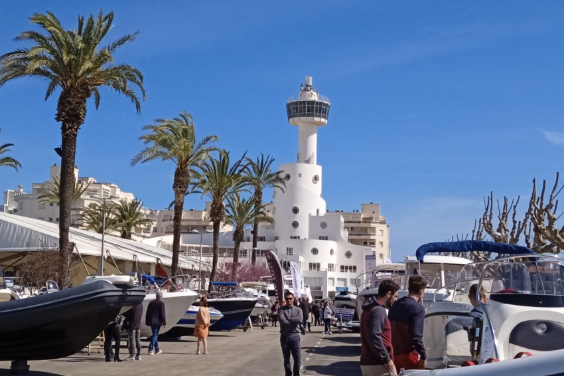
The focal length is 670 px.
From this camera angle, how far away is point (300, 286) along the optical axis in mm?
46625

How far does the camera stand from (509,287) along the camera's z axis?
10242 mm

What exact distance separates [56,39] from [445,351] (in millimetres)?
19673

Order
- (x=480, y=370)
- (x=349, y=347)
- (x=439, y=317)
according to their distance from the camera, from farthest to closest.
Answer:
1. (x=349, y=347)
2. (x=439, y=317)
3. (x=480, y=370)

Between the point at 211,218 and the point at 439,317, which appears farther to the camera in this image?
the point at 211,218

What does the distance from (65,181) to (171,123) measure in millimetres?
13649

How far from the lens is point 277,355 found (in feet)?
63.0

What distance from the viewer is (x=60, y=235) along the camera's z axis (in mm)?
25172

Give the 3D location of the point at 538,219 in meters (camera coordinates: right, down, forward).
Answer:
(14.58, 1.79, 38.34)

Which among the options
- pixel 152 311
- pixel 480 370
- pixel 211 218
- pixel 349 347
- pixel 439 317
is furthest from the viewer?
pixel 211 218

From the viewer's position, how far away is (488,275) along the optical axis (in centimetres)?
1087

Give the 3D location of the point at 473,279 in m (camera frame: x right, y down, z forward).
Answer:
(3.64, 1.74, 12.84)

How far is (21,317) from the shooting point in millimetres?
11820

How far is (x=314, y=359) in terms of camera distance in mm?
18375

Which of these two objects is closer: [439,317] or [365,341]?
[365,341]

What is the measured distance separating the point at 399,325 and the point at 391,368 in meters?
0.63

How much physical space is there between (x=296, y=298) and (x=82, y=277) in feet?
48.6

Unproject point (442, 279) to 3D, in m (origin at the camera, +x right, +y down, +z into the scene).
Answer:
(5.49, 3.11, 23.00)

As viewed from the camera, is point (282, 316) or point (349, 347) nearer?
point (282, 316)

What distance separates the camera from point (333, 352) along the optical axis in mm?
20781

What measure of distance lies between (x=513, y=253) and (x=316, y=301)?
40.2 m

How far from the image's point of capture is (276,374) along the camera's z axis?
14555 mm

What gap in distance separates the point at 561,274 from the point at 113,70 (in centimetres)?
2030
